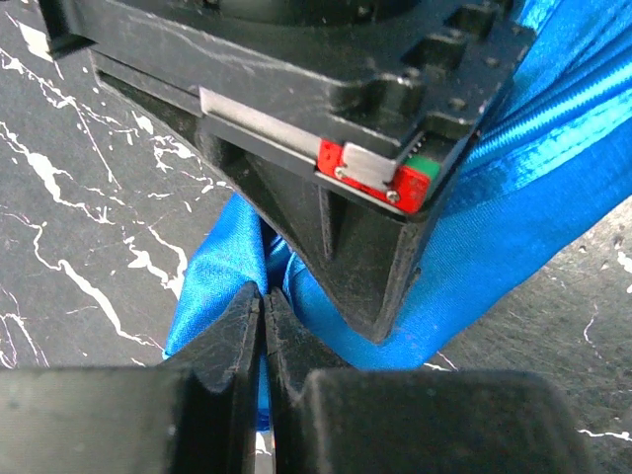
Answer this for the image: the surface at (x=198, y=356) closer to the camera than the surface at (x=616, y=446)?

Yes.

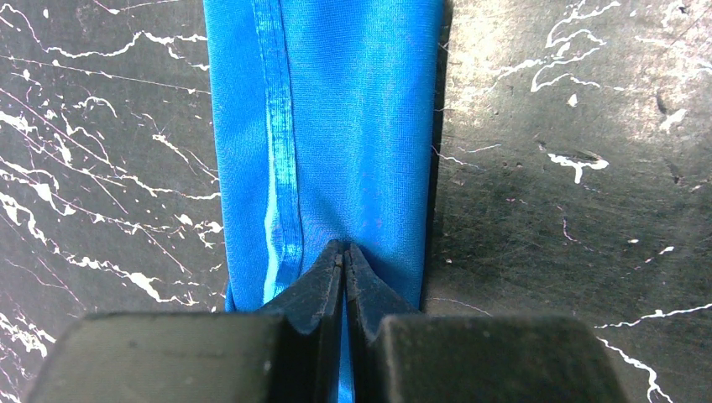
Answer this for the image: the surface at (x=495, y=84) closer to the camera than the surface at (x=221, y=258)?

Yes.

